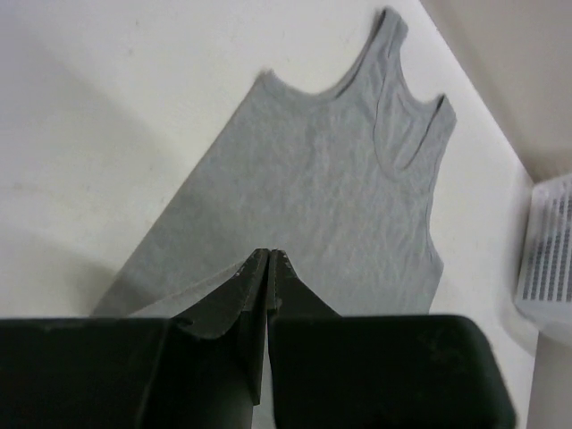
Operator: In this picture, how far from the camera is pixel [549, 39]? [cm] Answer in a sentence.
Robot: The camera is 50.9 centimetres from pixel [549, 39].
Operator: Not the pixel distance, the real one: how far is pixel [113, 399] from pixel [297, 143]? [cm] Tell me briefly.
Robot: Somewhere around 33.5 centimetres.
Operator: What's the distance to pixel [113, 399] from the camera position? [cm] Answer in a sentence.
Robot: The camera is 2.9 centimetres from pixel [113, 399].
Operator: What distance is pixel [406, 312] from the camera at? [cm] Answer in a sentence.
Robot: It's about 45.1 centimetres away.
Operator: Which sits closer to the camera, pixel [450, 85] or pixel [352, 130], in this frame? Answer in a sentence.
Robot: Pixel [352, 130] is the nearer one.
